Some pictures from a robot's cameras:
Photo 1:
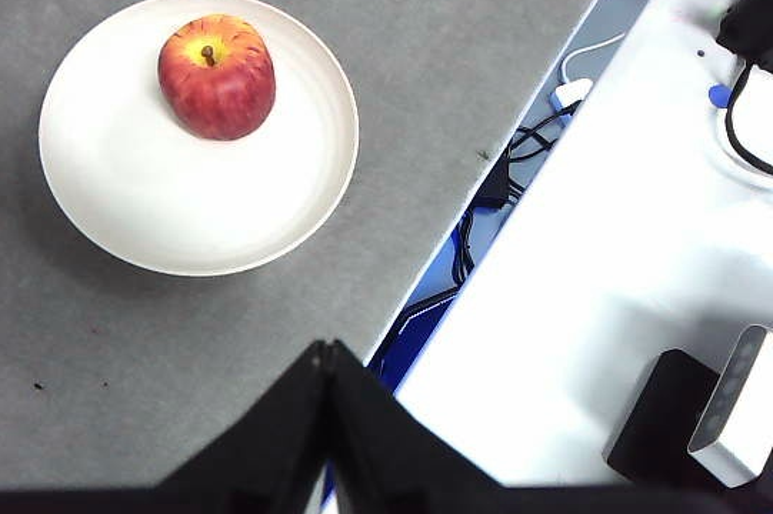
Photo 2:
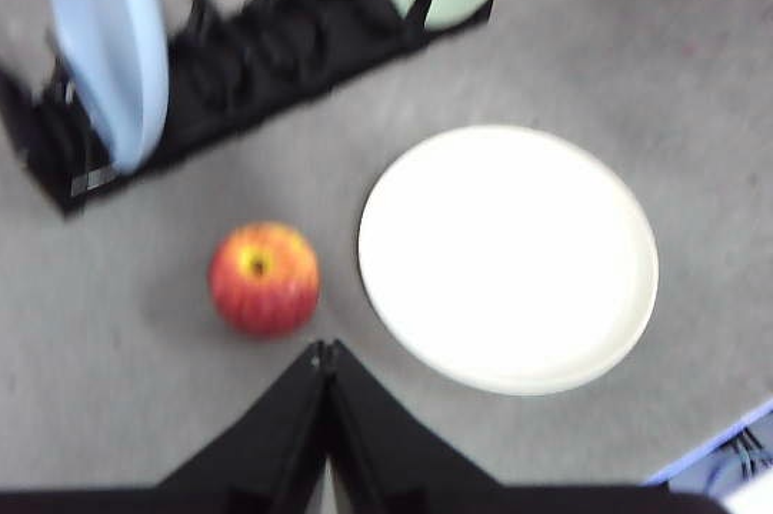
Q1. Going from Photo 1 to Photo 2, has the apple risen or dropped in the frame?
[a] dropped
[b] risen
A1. a

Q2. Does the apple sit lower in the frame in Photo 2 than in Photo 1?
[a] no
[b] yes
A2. b

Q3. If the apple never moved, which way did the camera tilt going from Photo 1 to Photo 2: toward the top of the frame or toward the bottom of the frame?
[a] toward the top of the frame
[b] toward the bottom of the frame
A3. a

